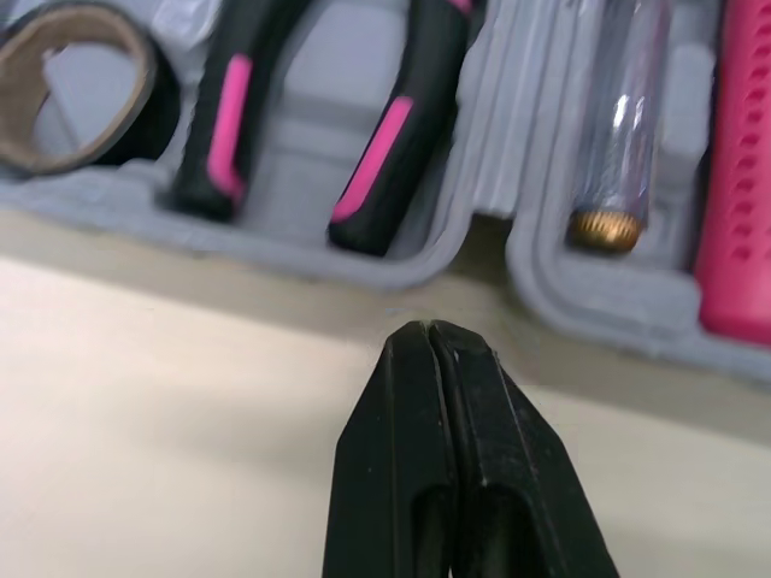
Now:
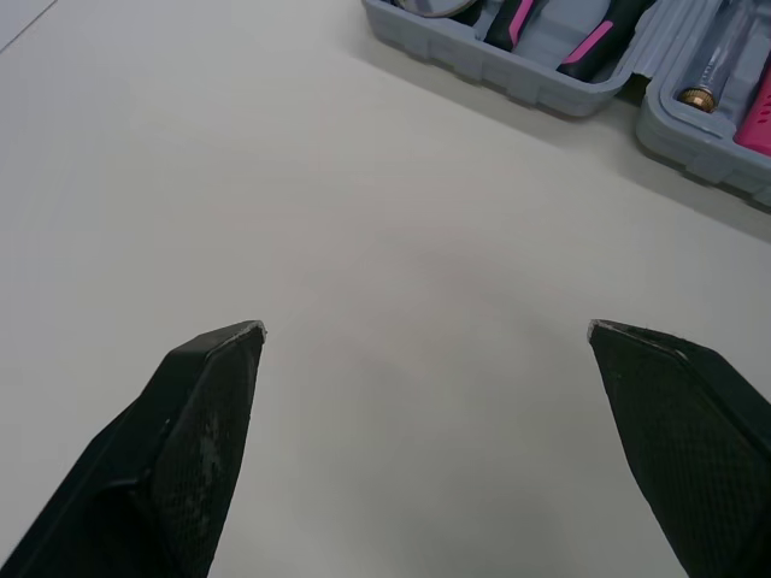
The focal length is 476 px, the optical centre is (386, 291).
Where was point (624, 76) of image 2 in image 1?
[458, 229]
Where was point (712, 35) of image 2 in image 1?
[604, 71]
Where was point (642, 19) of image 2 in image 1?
[468, 70]
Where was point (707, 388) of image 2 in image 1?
on the gripper
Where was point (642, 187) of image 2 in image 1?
[549, 410]
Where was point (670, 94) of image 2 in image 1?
[556, 247]
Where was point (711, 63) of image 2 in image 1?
[616, 133]
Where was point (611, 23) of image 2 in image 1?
[408, 102]
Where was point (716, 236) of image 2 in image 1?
[699, 473]
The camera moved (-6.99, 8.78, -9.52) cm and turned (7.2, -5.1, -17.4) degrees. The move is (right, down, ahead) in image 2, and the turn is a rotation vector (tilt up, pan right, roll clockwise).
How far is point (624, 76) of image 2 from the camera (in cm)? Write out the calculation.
Match in image 1: (458, 229)
Lens distortion: small
Corrected for the turn = (458, 229) rotated by (-7.2, 5.1, 17.4) degrees = (507, 319)
Parallax in y = 319 - 76 = 243 px
Pixels from centre = 319 - 291 = 28 px
Depth = (focal length * move down - pixels from centre * move ahead) / parallax = (476 * 8.78 - 28 * (-9.52)) / 243 = (4179.28 - (-266.56)) / 243 = 4445.84 / 243 = 18.3 cm
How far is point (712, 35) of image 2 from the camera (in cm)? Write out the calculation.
Match in image 1: (604, 71)
Lens distortion: small
Corrected for the turn = (604, 71) rotated by (-7.2, 5.1, 17.4) degrees = (695, 211)
Parallax in y = 211 - 35 = 176 px
Pixels from centre = 211 - 291 = -80 px
Depth = (focal length * move down - pixels from centre * move ahead) / parallax = (476 * 8.78 - (-80) * (-9.52)) / 176 = (4179.28 - 761.6) / 176 = 3417.68 / 176 = 19.4 cm
